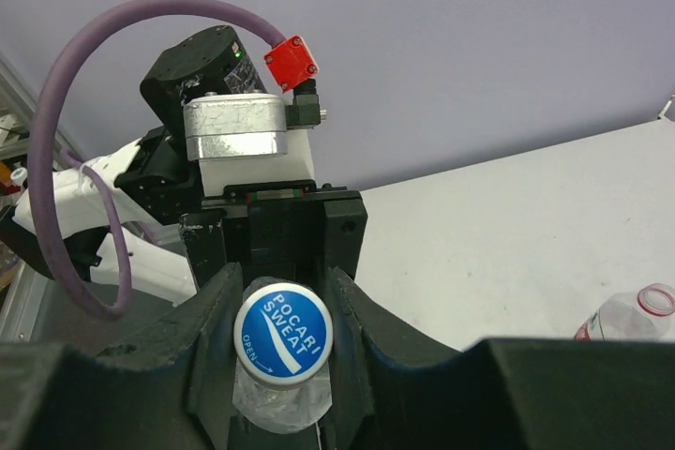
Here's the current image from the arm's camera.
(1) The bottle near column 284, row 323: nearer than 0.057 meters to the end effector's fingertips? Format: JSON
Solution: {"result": true}
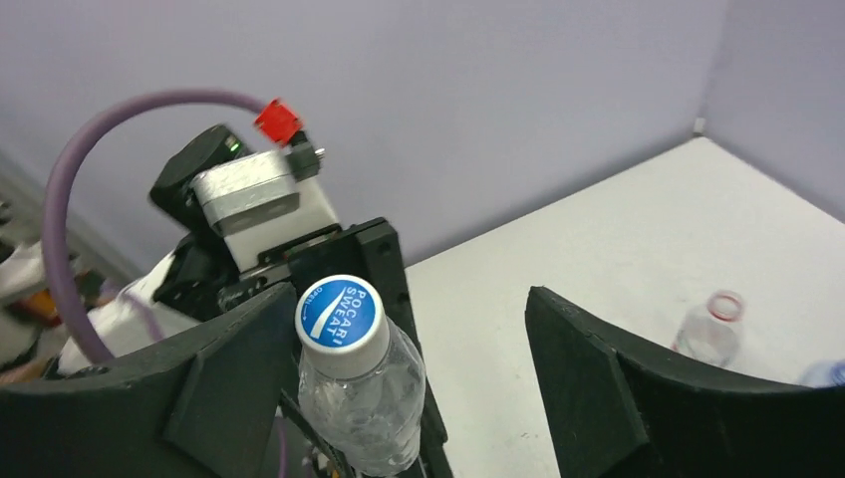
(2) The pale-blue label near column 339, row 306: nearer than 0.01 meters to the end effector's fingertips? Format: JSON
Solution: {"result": false}
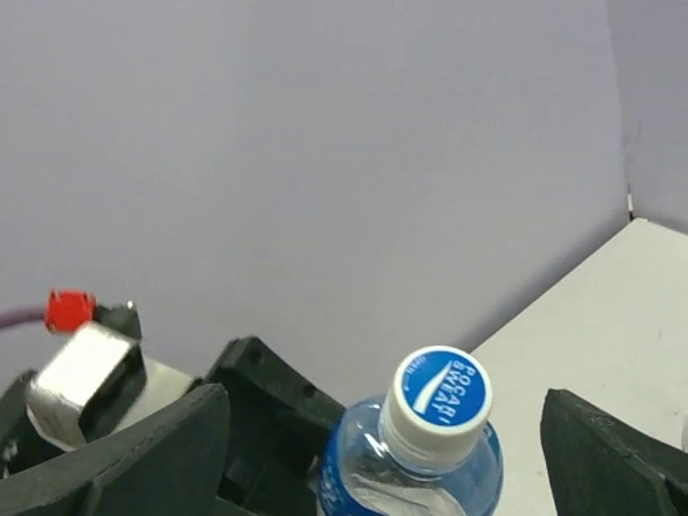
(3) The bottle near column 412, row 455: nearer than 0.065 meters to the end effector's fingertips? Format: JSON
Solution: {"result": true}
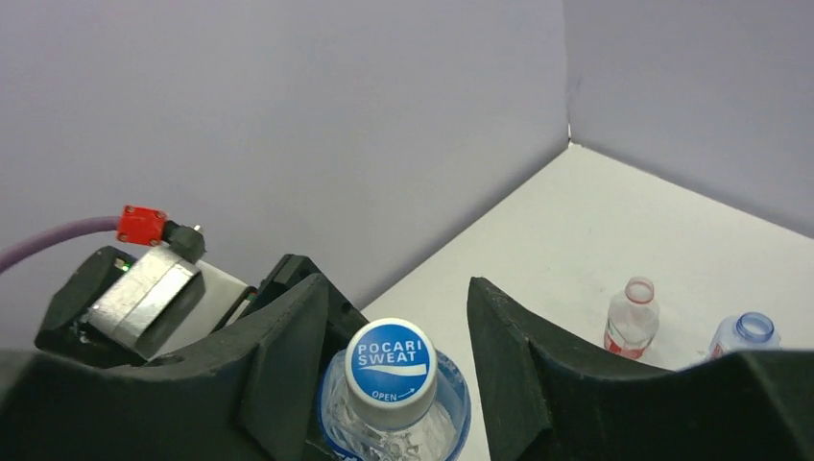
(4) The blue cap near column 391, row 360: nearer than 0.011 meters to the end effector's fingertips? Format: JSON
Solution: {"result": false}
